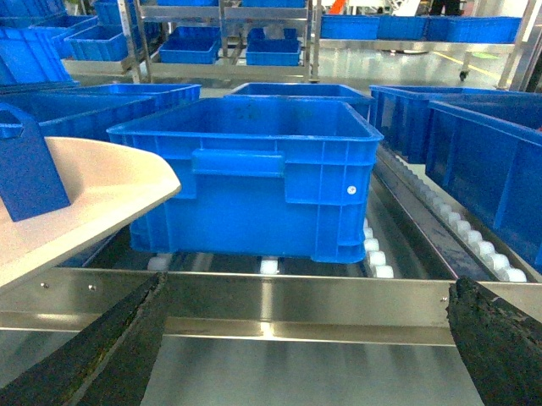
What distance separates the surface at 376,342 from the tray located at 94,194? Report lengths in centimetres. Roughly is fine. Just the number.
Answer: 36
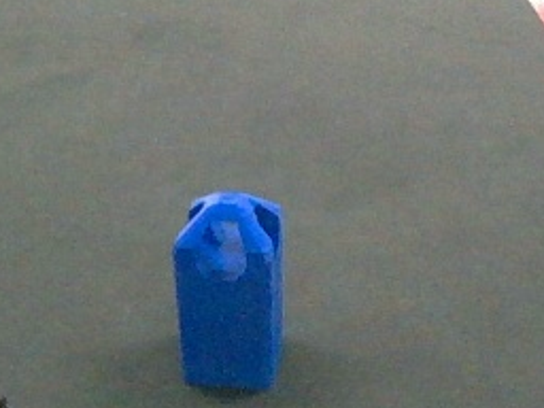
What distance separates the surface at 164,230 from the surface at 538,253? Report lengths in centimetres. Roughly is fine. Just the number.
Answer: 24
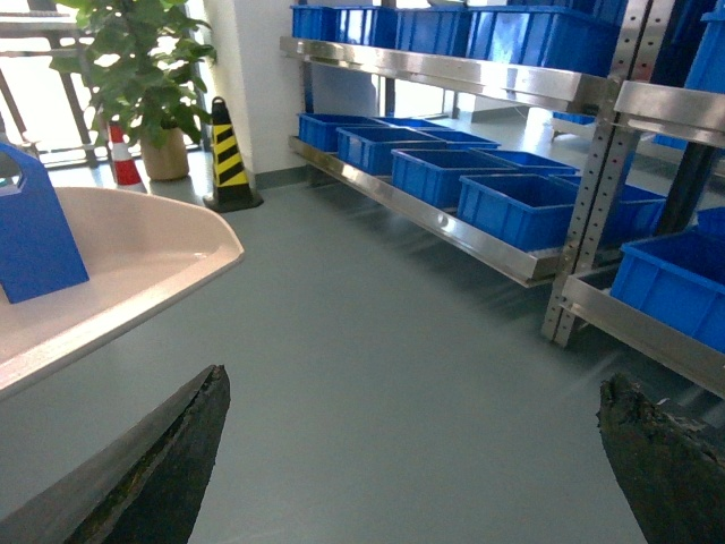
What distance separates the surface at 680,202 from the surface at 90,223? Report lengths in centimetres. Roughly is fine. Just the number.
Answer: 197
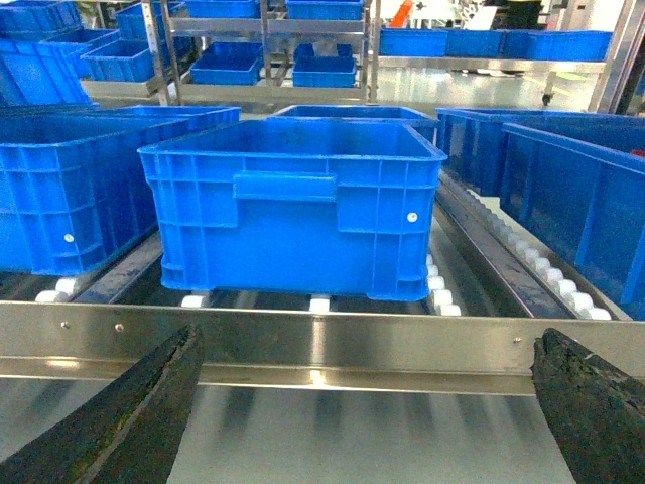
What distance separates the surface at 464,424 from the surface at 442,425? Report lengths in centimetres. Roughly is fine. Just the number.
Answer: 4
